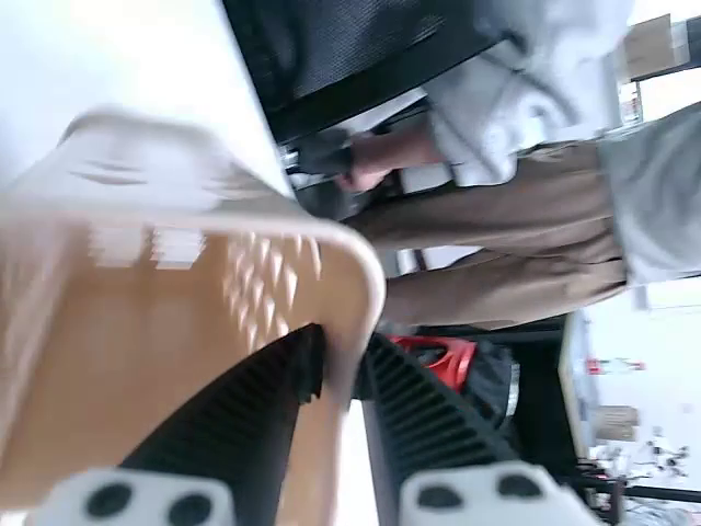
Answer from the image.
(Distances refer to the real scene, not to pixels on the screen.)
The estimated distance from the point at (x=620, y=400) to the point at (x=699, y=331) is 22 inches.
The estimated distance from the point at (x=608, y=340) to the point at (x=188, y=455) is 124 inches.
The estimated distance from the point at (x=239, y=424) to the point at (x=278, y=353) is 1 inch.
